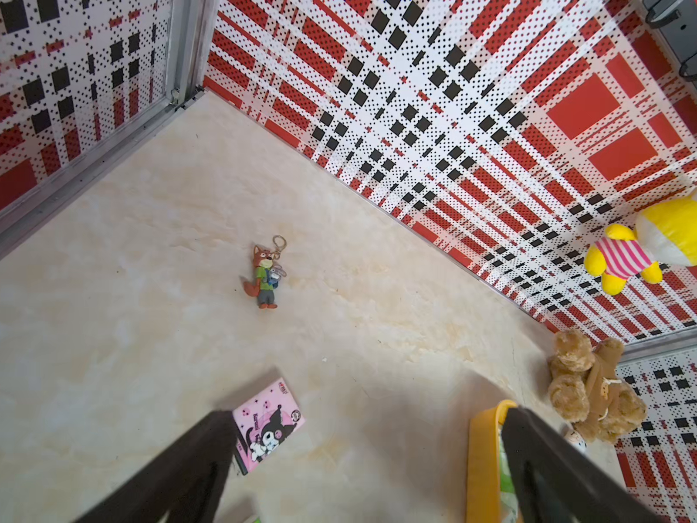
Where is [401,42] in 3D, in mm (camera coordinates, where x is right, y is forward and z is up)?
(79, 420, 300)

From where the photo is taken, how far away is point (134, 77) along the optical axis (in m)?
0.425

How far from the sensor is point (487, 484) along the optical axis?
39.2cm

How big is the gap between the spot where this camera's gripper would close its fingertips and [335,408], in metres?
0.310

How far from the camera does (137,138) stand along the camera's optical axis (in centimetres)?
45.1

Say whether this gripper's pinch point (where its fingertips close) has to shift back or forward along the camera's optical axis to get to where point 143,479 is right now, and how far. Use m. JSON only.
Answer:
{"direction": "back", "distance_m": 0.027}

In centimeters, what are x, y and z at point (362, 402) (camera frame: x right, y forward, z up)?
(2.0, 40.0, -17.8)

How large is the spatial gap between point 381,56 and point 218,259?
0.365m

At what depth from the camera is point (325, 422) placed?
36.3 cm

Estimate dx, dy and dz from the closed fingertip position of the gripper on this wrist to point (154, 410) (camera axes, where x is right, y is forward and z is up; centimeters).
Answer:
(-18.7, 19.3, -8.1)

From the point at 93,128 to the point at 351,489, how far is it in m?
0.530

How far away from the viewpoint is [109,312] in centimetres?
30.6

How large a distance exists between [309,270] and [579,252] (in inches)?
23.62

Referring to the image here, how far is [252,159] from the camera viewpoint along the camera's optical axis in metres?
0.489

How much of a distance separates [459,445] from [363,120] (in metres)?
0.531

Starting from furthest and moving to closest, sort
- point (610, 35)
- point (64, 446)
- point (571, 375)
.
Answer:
1. point (571, 375)
2. point (610, 35)
3. point (64, 446)

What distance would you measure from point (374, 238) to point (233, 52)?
372 mm

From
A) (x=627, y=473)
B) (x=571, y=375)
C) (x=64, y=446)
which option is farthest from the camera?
(x=627, y=473)

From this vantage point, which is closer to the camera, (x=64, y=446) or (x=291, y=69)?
(x=64, y=446)

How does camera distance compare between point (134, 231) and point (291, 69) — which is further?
point (291, 69)

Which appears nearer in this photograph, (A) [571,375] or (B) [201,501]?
(B) [201,501]

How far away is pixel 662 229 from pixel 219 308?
0.669 metres

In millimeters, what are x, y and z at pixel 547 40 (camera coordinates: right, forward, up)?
(269, 374, 279)

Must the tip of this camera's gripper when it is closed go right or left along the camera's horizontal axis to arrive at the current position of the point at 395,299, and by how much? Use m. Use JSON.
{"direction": "right", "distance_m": 0.080}

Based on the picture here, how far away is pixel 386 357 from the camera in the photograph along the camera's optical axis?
1.486ft

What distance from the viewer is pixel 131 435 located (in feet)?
0.901

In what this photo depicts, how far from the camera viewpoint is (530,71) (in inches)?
15.91
